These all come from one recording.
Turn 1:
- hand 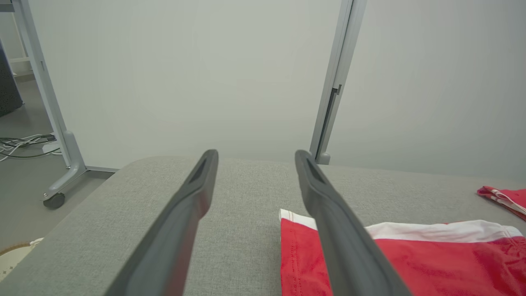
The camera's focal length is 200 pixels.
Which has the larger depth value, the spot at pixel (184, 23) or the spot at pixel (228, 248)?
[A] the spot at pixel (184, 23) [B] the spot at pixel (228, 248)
A
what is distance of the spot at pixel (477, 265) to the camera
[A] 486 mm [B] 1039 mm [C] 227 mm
C
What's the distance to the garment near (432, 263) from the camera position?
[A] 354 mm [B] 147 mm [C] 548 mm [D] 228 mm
D
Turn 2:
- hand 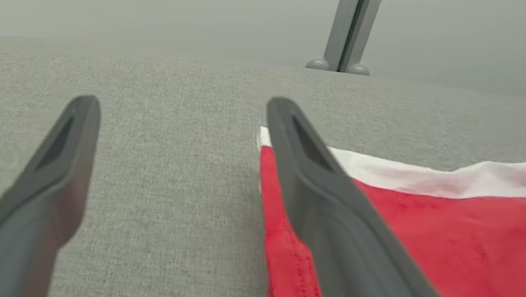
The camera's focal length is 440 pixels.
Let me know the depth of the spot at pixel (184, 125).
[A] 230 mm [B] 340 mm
B
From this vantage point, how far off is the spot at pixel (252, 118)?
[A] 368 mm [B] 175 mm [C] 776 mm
A
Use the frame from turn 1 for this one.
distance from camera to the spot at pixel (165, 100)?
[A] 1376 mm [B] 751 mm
B
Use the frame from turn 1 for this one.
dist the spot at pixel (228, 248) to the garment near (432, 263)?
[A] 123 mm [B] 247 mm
B
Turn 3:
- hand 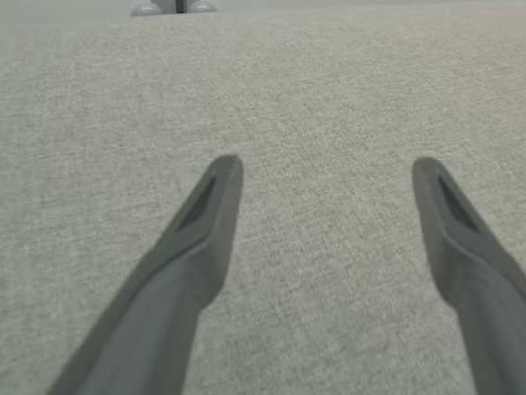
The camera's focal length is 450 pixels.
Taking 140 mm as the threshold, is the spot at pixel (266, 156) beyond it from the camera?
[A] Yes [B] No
A
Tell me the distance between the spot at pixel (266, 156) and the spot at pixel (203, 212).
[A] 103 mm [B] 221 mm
A
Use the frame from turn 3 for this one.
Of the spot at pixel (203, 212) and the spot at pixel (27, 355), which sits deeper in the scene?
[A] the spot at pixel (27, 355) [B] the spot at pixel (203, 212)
A
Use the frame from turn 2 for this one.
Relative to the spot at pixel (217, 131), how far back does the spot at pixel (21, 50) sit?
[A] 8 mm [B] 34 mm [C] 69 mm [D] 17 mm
C
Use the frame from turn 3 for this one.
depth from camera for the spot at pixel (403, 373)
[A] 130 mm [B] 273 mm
A
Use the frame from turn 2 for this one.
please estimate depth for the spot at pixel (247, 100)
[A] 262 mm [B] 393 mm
B
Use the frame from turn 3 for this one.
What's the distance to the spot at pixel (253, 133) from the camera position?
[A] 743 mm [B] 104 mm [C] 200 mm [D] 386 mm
C
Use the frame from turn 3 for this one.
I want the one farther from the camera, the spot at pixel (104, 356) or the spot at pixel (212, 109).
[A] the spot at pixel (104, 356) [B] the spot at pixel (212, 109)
B
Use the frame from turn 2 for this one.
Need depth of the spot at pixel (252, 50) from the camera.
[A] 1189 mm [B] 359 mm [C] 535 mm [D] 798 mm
D
